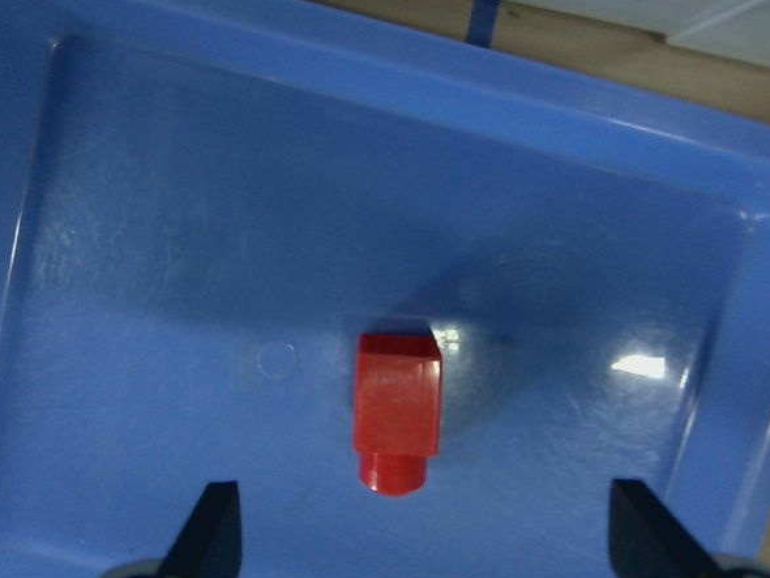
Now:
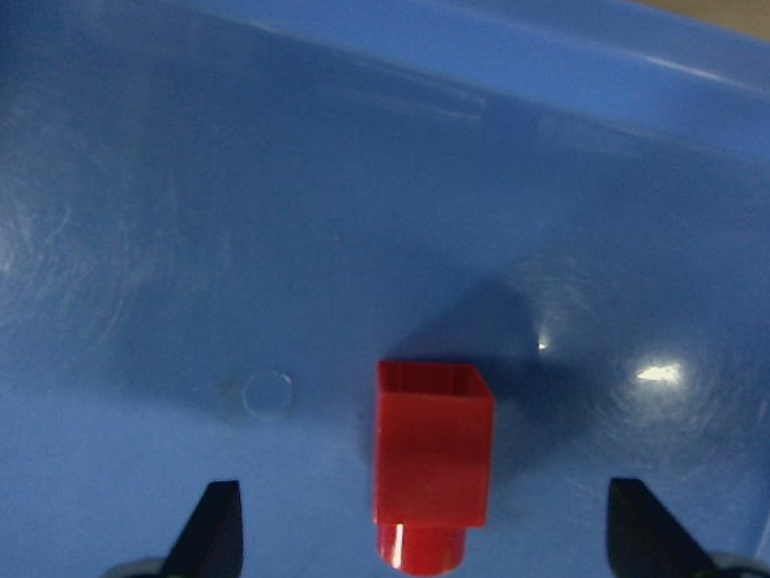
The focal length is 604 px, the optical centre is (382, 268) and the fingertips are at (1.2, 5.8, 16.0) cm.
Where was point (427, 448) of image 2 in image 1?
[394, 395]
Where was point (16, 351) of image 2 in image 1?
[85, 325]
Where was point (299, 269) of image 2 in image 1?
[300, 263]
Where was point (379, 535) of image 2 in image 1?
[360, 464]
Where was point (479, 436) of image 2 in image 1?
[434, 386]
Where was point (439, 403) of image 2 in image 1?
[404, 362]
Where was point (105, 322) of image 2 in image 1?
[152, 303]
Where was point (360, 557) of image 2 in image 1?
[349, 488]
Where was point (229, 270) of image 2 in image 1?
[246, 263]
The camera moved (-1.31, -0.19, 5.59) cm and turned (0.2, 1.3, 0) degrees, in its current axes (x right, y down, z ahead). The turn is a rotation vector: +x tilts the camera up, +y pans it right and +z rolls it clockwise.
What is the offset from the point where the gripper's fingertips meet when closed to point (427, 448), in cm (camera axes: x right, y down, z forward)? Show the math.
Same point in image 1: (394, 395)
Lens distortion: small
Without the rotation = (394, 395) rotated by (-0.2, -1.3, 0) degrees = (380, 397)
Shift in y = 397 - 448 = -51 px
Pixels from centre = 397 - 268 = 129 px
Depth = (focal length * move down - pixels from centre * move ahead) / shift = (604 * (-0.19) - 129 * 5.59) / (-51) = (-114.76 - 721.11) / (-51) = -835.87 / (-51) = 16.4 cm
Right of the camera = (x - centre x) * depth / focal length = (427 - 382) * 16.4 / 604 = 1.2 cm
Down from the camera = (y - centre y) * depth / focal length = (448 - 268) * 16.4 / 604 = 4.9 cm
From the fingertips = (right, down, depth) - fingertips = (1.2, 4.9, 16.4) - (1.2, 5.8, 16.0) = (0.0, -0.9, 0.4) cm
Between the fingers? yes
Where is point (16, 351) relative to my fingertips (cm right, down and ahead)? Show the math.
Same point in image 1: (85, 325)
Lens distortion: small
Without the rotation = (85, 325) rotated by (-0.2, -1.3, 0) degrees = (68, 328)
Shift in x = 68 - 16 = 52 px
Pixels from centre = 68 - 382 = -314 px
Depth = (focal length * move right - pixels from centre * move ahead) / shift = (604 * (-1.31) - (-314) * 5.59) / 52 = (-791.24 - (-1755.26)) / 52 = 964.02 / 52 = 18.5 cm
Right of the camera = (x - centre x) * depth / focal length = (16 - 382) * 18.5 / 604 = -11.2 cm
Down from the camera = (y - centre y) * depth / focal length = (351 - 268) * 18.5 / 604 = 2.5 cm
From the fingertips = (right, down, depth) - fingertips = (-11.2, 2.5, 18.5) - (1.2, 5.8, 16.0) = (-12.4, -3.3, 2.5) cm
Between the fingers? no
